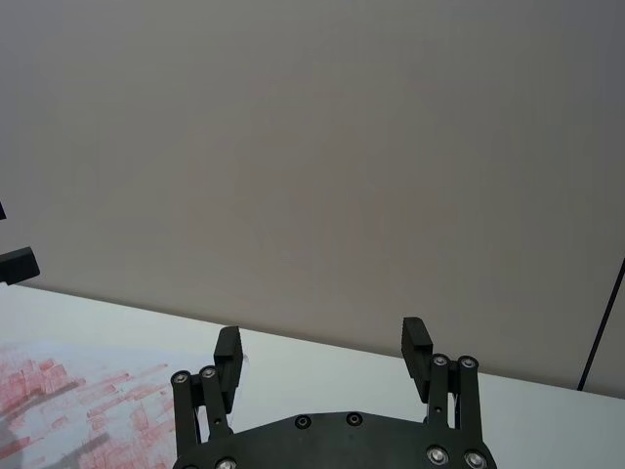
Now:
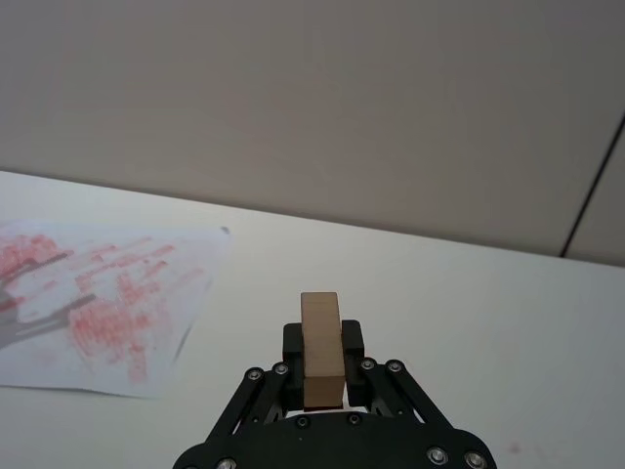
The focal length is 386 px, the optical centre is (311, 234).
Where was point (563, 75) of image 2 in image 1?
[565, 229]
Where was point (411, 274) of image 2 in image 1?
hidden
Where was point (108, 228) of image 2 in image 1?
[122, 352]
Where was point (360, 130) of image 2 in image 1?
[380, 265]
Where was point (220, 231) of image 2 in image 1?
hidden
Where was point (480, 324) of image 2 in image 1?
out of view
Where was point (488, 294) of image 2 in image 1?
[515, 434]
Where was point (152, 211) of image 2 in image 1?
[167, 333]
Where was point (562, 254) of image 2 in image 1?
[579, 387]
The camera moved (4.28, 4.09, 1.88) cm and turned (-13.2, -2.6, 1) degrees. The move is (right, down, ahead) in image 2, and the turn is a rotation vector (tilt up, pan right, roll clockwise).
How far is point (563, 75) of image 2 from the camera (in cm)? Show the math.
In image 1: (565, 229)
Lens distortion: small
Corrected for the turn = (565, 229) rotated by (13.2, 2.6, -1) degrees = (599, 132)
Shift in y = 132 - 75 = 57 px
Pixels from centre = 132 - 234 = -102 px
Depth = (focal length * move down - pixels from centre * move ahead) / shift = (386 * 4.09 - (-102) * 1.88) / 57 = (1578.74 - (-191.76)) / 57 = 1770.5 / 57 = 31.1 cm
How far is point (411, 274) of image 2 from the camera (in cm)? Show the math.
In image 1: hidden, so can't triangulate
Depth by eye: about 38.0 cm
